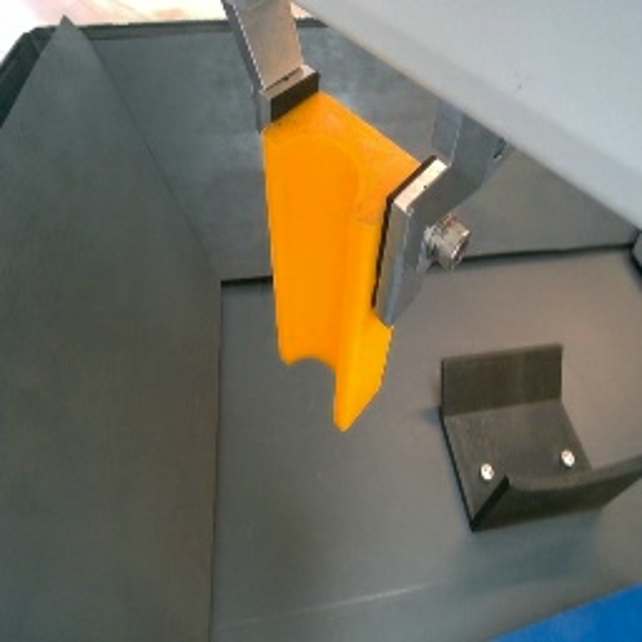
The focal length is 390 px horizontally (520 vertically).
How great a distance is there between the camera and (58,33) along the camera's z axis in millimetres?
364

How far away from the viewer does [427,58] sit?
7.3cm

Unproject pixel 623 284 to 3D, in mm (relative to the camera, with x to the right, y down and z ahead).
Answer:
(362, -34, 455)

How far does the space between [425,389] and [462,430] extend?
0.045 m

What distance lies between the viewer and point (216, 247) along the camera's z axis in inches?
16.68

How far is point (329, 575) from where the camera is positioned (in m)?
0.299

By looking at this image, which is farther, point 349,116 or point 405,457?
point 405,457

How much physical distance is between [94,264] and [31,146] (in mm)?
81

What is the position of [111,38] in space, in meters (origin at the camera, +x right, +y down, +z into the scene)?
(-0.206, -0.218, 0.396)

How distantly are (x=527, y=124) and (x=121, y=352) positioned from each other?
297mm

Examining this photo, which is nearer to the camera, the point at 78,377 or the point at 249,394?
the point at 78,377

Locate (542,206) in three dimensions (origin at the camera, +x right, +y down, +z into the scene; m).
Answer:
(0.273, -0.104, 0.464)

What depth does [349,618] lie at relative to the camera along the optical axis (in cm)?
28.6

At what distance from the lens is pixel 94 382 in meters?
0.270

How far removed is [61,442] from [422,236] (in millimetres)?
238

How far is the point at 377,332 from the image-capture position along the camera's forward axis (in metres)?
0.149

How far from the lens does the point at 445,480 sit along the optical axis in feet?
1.107

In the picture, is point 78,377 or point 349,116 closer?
point 349,116

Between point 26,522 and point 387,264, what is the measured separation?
22.3 centimetres

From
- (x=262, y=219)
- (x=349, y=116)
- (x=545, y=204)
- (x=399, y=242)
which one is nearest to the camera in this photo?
(x=399, y=242)

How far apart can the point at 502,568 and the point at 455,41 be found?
323 millimetres

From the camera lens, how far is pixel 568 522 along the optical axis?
32.3 cm

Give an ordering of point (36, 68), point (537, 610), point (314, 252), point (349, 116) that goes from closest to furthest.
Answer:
point (349, 116) → point (314, 252) → point (537, 610) → point (36, 68)
